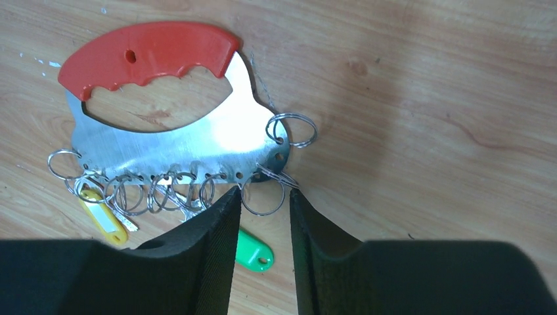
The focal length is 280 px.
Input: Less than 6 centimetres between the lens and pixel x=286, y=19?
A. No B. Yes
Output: A
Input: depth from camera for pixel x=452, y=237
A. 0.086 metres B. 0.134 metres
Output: B
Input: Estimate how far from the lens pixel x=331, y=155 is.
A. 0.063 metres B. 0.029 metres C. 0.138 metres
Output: C
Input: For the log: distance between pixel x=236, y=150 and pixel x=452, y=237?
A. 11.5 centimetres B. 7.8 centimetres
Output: A
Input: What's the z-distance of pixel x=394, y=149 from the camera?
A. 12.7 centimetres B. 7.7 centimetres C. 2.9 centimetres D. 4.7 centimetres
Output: A
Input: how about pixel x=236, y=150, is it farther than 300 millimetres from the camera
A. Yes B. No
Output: B
